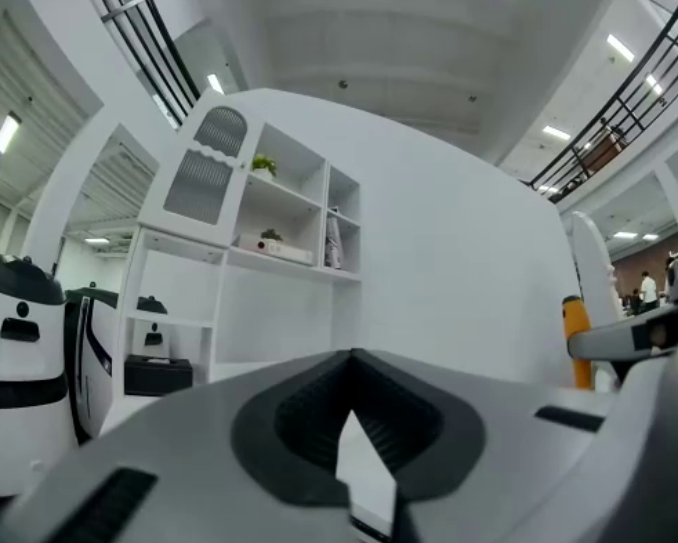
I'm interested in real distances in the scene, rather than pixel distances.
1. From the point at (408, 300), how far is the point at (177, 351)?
About 1.58 metres.
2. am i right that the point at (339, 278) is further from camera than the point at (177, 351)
No.
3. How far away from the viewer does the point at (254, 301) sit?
About 1.29 metres.
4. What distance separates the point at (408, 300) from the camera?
About 1.25 metres.
